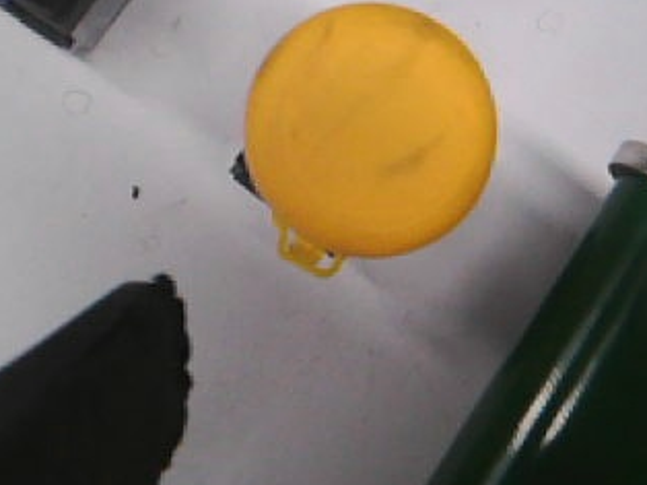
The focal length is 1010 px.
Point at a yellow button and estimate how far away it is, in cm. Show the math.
Position in the image: (371, 120)
Edge pixels: (340, 7), (401, 253)
Span in the image = sqrt((401 - 340)**2 + (253 - 7)**2) = 253 px
Actual span ~ 3.8 cm
Distance from the camera = focal length * actual span / span in the image = 1010 * 3.8 / 253 = 15.2 cm
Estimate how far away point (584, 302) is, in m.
0.16
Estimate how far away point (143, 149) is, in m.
0.21
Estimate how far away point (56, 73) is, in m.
0.21
